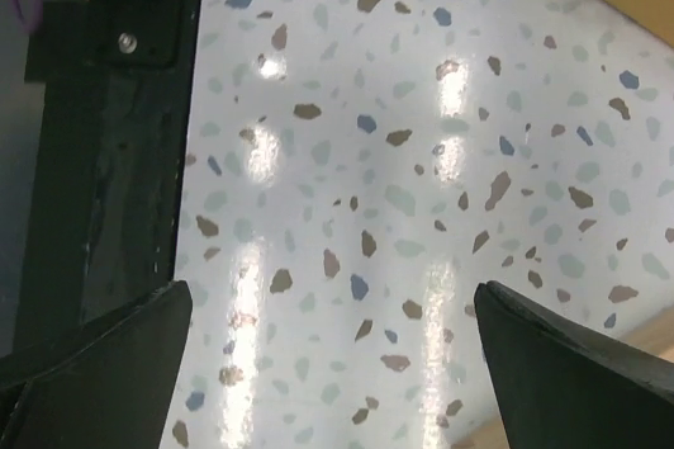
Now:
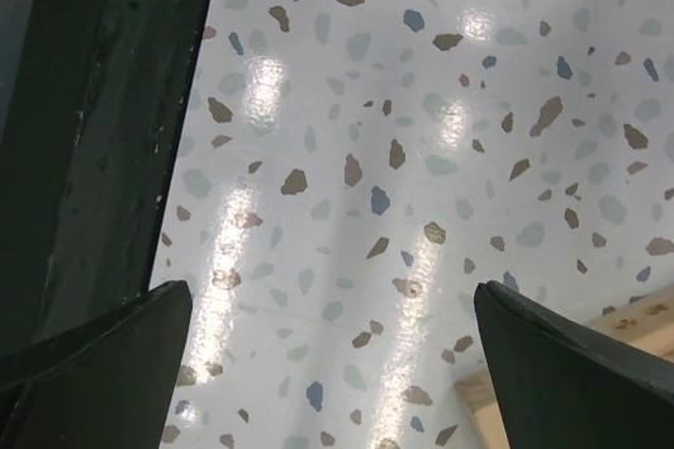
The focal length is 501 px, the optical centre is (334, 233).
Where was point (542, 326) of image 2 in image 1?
on the gripper
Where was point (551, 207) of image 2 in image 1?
[515, 271]
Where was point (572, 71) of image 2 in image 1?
[513, 148]
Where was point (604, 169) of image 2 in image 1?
[558, 230]
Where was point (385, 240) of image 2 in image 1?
[369, 322]
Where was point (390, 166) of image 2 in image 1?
[364, 255]
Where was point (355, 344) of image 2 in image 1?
[355, 420]
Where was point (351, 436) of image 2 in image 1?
out of view
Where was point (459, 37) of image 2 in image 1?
[409, 132]
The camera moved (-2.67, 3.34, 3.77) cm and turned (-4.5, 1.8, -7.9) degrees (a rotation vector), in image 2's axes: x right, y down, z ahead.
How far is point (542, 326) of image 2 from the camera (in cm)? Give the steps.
In image 1: it moves with the camera, so can't triangulate
Depth by eye ≈ 10.4 cm
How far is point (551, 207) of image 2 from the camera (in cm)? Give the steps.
In image 1: (515, 271)
Lens distortion: small
Corrected for the turn = (515, 271) rotated by (4.5, -1.8, 7.9) degrees = (493, 255)
Shift in x = 493 - 551 = -58 px
Pixels from centre = 493 - 334 = 159 px
Depth = (focal length · move right - pixels from centre · move ahead) / shift = (501 · (-2.67) - 159 · 3.77) / (-58) = (-1337.67 - 599.43) / (-58) = -1937.1 / (-58) = 33.4 cm
